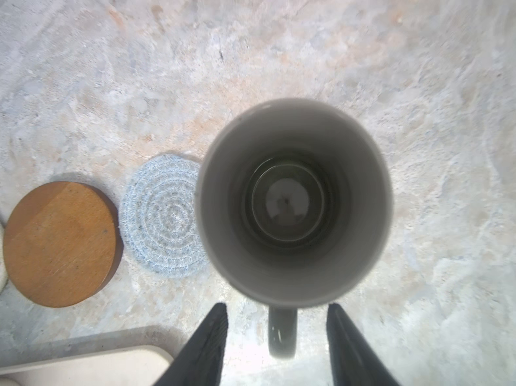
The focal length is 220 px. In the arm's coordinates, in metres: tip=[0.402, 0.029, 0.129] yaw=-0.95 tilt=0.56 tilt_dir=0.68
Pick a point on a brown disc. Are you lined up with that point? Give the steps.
Brown disc: pixel (63, 245)
Going straight down, the gripper lands at: (274, 311)
Gap right in the image ~ -0.198 m
Gap up in the image ~ 0.015 m
Image right, in the arm's axes = (cos(yaw), sin(yaw)) = (cos(-0.95), sin(-0.95)) = (0.582, -0.813)
Image up, in the arm's axes = (-sin(yaw), cos(yaw)) = (0.813, 0.582)
Move = gap right * image right + gap up * image up = -0.198 * (0.582, -0.813) + 0.015 * (0.813, 0.582) = (-0.103, 0.170) m
Target = tip + move = (0.402, 0.029) + (-0.103, 0.170) = (0.299, 0.199) m
Length of the move = sqrt((-0.103)**2 + 0.170**2) = 0.199 m
Lined up (within 0.02 m)? 0.199 >= 0.02, so no
